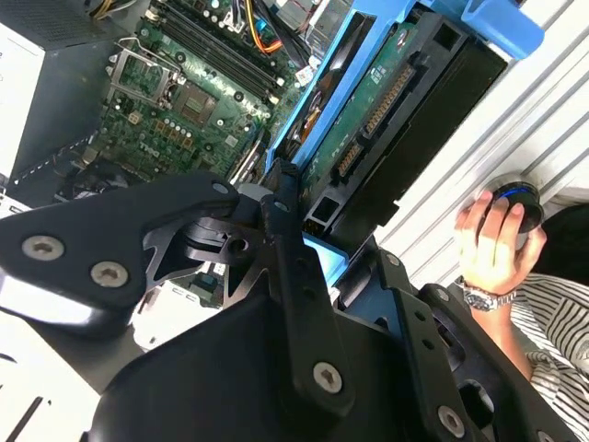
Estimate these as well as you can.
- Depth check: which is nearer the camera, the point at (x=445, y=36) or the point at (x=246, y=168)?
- the point at (x=445, y=36)
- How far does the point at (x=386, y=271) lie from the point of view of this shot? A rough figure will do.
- about 12 centimetres
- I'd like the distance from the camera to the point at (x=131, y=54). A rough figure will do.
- about 38 centimetres
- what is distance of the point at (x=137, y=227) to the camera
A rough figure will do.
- about 8 centimetres
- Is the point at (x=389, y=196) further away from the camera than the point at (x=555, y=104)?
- no
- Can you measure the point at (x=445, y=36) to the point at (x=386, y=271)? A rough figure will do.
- about 7 centimetres
